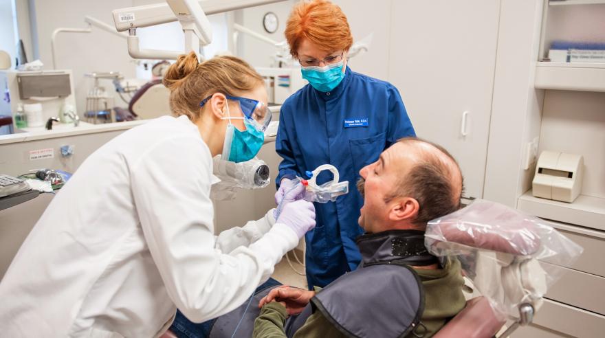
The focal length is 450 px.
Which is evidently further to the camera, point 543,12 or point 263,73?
point 263,73

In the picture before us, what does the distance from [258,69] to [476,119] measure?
163 centimetres

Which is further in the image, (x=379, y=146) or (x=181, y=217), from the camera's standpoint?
(x=379, y=146)

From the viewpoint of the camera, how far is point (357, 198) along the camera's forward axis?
1.72 meters

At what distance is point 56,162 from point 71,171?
0.26 feet

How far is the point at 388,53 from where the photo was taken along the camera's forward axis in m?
2.48

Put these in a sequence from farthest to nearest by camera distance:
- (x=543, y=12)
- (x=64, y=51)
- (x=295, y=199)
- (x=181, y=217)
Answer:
(x=64, y=51), (x=543, y=12), (x=295, y=199), (x=181, y=217)

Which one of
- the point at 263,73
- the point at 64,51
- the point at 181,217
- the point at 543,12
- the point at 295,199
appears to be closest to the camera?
the point at 181,217

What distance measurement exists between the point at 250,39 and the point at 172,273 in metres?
6.02

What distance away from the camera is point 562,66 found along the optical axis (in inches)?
80.7

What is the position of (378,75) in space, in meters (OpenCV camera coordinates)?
(0.43, -0.53, 2.55)

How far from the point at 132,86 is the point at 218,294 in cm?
291

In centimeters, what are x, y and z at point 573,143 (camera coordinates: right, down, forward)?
(140, -13, 230)

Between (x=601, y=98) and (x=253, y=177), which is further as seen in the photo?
(x=601, y=98)

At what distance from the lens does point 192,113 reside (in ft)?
3.93

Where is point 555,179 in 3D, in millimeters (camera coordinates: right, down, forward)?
(1222, 51, 2148)

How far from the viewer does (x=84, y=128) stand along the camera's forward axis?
2.30 meters

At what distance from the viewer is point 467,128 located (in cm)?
228

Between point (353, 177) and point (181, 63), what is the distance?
781mm

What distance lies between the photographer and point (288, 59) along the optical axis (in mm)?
3371

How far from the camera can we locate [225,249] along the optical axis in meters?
1.47

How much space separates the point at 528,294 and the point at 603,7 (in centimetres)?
188

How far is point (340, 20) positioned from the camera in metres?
1.59
